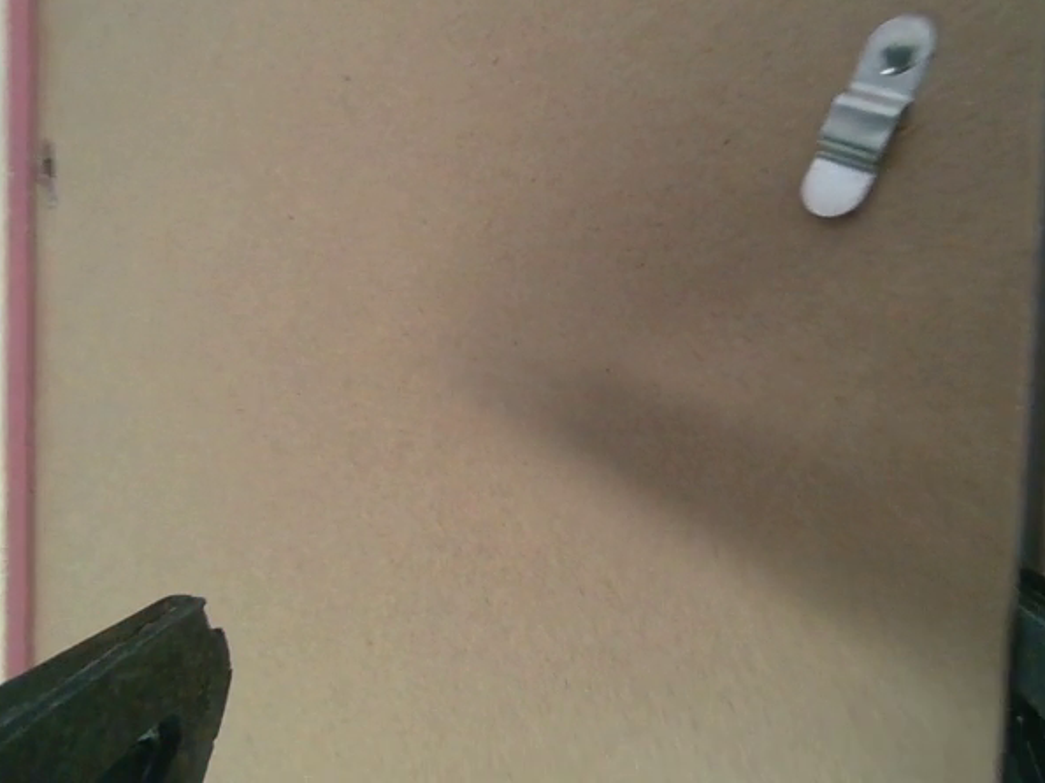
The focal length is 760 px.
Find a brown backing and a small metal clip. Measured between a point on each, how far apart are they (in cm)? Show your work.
Brown backing: pixel (550, 427), depth: about 14.4 cm
Small metal clip: pixel (866, 114), depth: about 11.1 cm
Gap in the image plane: about 6.8 cm
Depth gap = 14.4 - 11.1 = 3.3 cm
Straight-line distance = sqrt(gap in the image plane^2 + depth gap^2) = sqrt(6.8^2 + 3.3^2) = 7.6 cm
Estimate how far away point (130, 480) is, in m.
0.233
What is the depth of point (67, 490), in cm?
25.7
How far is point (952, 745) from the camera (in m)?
0.104
